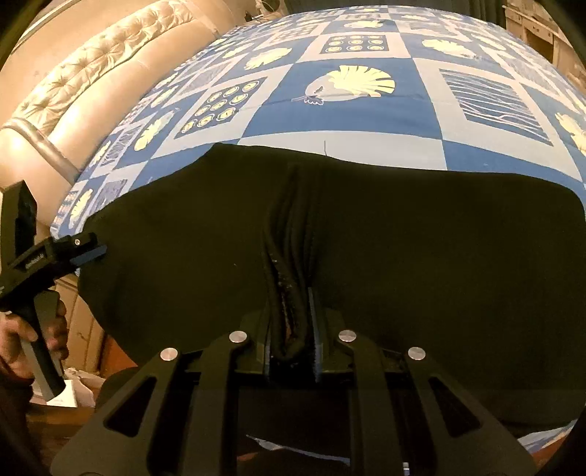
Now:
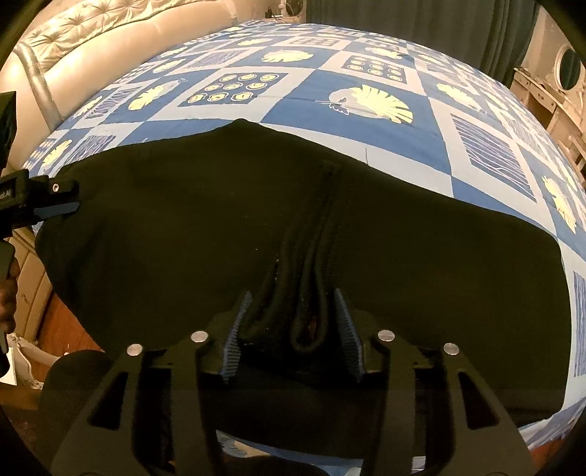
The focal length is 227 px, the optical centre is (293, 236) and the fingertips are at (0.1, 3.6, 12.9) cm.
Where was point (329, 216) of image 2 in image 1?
[295, 218]
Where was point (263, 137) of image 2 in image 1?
[238, 155]
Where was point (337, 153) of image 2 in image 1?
[300, 152]
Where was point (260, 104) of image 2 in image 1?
[241, 118]
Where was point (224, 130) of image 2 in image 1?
[206, 157]
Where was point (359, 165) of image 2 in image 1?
[319, 160]
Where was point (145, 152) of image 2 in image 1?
[148, 193]
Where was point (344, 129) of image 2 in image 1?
[318, 121]
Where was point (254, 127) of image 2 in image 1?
[229, 148]
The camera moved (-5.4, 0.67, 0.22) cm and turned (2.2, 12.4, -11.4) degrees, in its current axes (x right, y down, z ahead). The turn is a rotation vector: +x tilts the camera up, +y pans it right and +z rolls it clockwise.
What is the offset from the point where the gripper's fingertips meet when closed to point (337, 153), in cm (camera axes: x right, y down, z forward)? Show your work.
Match in image 1: (300, 152)
Lens distortion: small
Corrected for the turn = (300, 152) rotated by (-2.2, -12.4, 11.4) degrees = (267, 159)
Disparity in x = 267 - 337 = -70 px
Pixels from centre = 267 - 293 = -26 px
Depth = (focal length * move right - pixels from centre * move ahead) / disparity = (227 * (-5.4) - (-26) * 0.22) / (-70) = (-1225.8 - (-5.72)) / (-70) = -1220.08 / (-70) = 17.4 cm
Right of the camera ~ 3.6 cm
Down from the camera ~ -6.8 cm
Offset = (right, down, depth) - fingertips = (3.6, -6.8, 17.4) - (0.1, 3.6, 12.9) = (3.5, -10.4, 4.5) cm
Between the fingers? no
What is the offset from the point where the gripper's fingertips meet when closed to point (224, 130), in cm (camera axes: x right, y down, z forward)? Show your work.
Match in image 1: (206, 157)
Lens distortion: large, but it mostly cancels out here
Corrected for the turn = (206, 157) rotated by (-2.2, -12.4, 11.4) degrees = (165, 137)
Disparity in x = 165 - 224 = -59 px
Pixels from centre = 165 - 293 = -128 px
Depth = (focal length * move right - pixels from centre * move ahead) / disparity = (227 * (-5.4) - (-128) * 0.22) / (-59) = (-1225.8 - (-28.16)) / (-59) = -1197.64 / (-59) = 20.3 cm
Right of the camera ~ -6.9 cm
Down from the camera ~ -10.7 cm
Offset = (right, down, depth) - fingertips = (-6.9, -10.7, 20.3) - (0.1, 3.6, 12.9) = (-7.0, -14.3, 7.4) cm
Between the fingers? no
